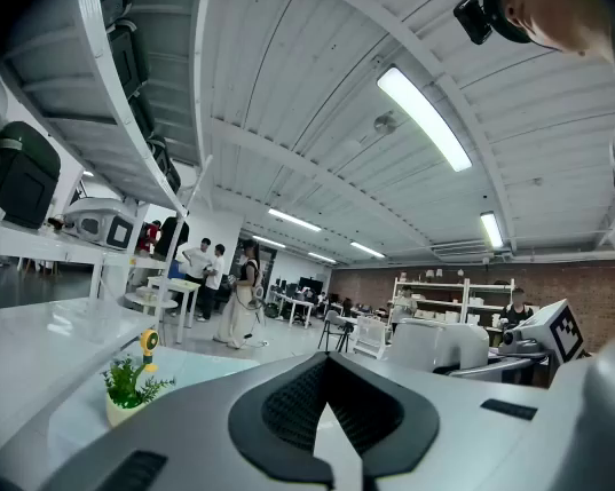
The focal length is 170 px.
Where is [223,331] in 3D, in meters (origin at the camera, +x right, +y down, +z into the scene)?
(-1.278, 1.253, 2.298)

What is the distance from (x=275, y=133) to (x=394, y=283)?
448.3 cm

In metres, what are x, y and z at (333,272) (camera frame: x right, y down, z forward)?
(0.869, 0.909, 5.619)

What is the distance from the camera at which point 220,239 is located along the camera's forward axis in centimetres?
497.0

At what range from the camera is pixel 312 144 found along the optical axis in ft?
7.234

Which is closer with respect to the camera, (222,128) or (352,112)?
(352,112)

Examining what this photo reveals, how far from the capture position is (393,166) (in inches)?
83.85

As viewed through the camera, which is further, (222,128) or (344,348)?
(344,348)

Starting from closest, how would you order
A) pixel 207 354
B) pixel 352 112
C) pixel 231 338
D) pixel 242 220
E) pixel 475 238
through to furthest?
pixel 352 112 → pixel 207 354 → pixel 231 338 → pixel 475 238 → pixel 242 220

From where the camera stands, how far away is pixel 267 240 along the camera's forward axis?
551.1 centimetres

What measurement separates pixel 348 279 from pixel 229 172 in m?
4.296

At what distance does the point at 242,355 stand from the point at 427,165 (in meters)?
3.604

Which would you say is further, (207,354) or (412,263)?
(412,263)

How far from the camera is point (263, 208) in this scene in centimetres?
447.1

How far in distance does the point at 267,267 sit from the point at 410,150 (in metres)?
4.824

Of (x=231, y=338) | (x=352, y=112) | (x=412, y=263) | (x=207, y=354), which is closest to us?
(x=352, y=112)

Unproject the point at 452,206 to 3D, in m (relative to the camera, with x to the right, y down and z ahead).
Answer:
(2.430, -0.728, 2.350)

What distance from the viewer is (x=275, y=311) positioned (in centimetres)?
508.4

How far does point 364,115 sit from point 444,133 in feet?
2.741

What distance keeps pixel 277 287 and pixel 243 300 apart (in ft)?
9.591

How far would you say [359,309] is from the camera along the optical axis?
4.684 m

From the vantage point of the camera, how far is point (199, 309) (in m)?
3.591

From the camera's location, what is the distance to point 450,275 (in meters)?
3.241
